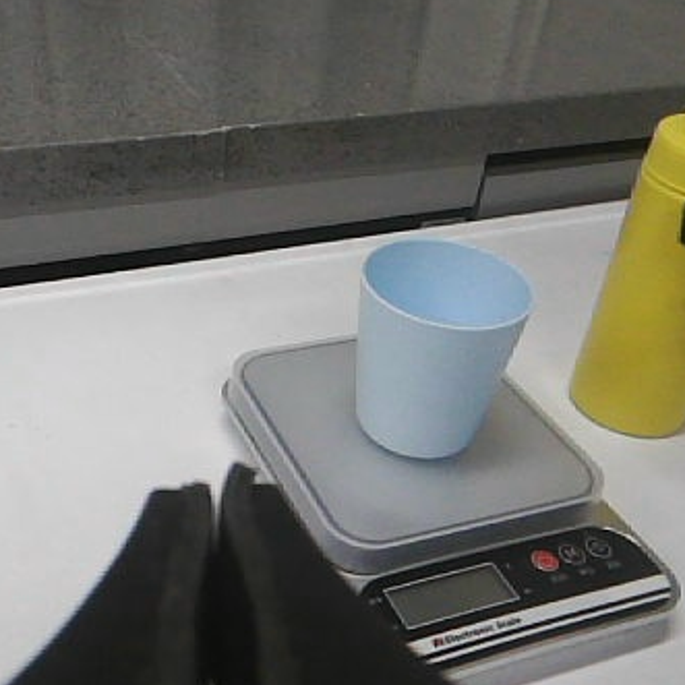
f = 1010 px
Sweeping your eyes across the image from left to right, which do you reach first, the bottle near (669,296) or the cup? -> the cup
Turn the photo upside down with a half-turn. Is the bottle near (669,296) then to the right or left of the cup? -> left
